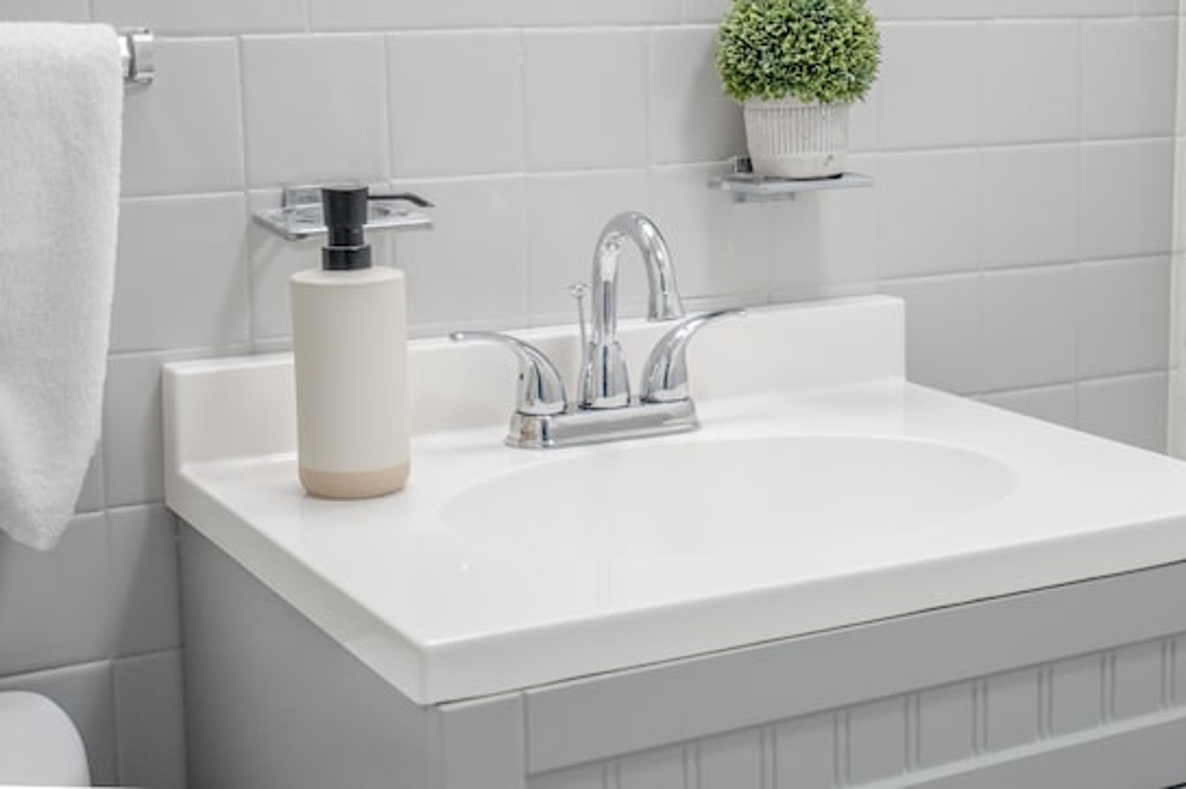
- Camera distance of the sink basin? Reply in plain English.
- The distance from the camera to the sink basin is 2.06 m.
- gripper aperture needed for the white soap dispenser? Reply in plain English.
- The white soap dispenser is approximately 0.07 m in width.
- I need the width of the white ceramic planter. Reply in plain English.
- The width across the white ceramic planter works out to 0.07 m.
